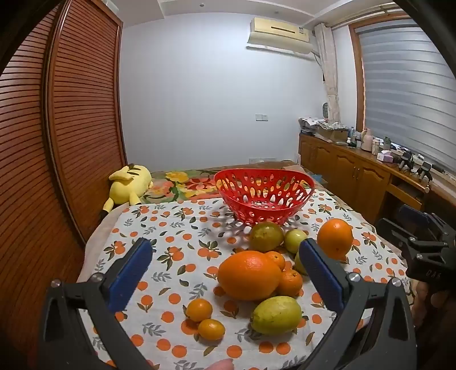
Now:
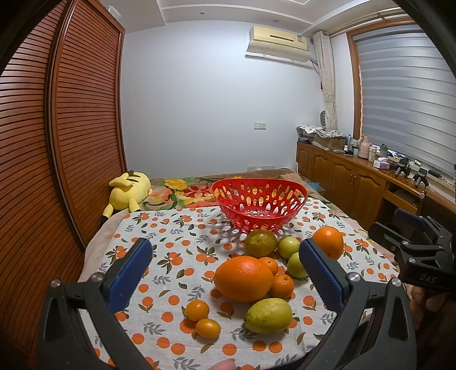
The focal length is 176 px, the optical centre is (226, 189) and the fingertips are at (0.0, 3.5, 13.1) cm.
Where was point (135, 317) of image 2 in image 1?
[134, 317]
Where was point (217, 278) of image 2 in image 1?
[220, 275]
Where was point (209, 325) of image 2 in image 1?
[212, 327]
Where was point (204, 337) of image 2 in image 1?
[206, 339]
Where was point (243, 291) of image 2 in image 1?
[248, 288]
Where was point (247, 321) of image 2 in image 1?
[254, 321]
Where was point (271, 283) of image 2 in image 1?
[278, 280]
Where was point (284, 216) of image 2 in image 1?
[290, 208]
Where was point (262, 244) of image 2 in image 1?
[268, 237]
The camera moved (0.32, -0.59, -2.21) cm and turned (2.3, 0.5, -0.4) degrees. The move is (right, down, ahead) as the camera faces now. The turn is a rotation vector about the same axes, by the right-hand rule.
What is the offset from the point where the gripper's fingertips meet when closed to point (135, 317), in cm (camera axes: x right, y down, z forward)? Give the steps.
Same point in image 1: (134, 317)
Lens distortion: too large to triangulate
Depth by eye ≈ 20.3 cm
Right of the camera ≈ -15.2 cm
Down from the camera ≈ 21.4 cm
Offset = (right, down, depth) − fingertips = (-15.2, 21.4, 20.3) − (0.0, 3.5, 13.1) = (-15.2, 17.9, 7.2) cm
If I closed now, would that point be between the fingertips? no
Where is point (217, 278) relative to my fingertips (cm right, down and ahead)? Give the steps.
Same point in image 1: (220, 275)
Lens distortion: small
With the camera's turn undone = (220, 275) rotated by (-2.3, -0.5, 0.4) degrees = (218, 284)
Parallax in y = 284 − 278 = 6 px, too small to triangulate
Depth by eye ≈ 24.6 cm
Right of the camera ≈ -1.5 cm
Down from the camera ≈ 13.8 cm
Offset = (right, down, depth) − fingertips = (-1.5, 13.8, 24.6) − (0.0, 3.5, 13.1) = (-1.5, 10.3, 11.5) cm
If I closed now, would that point be between the fingertips? no
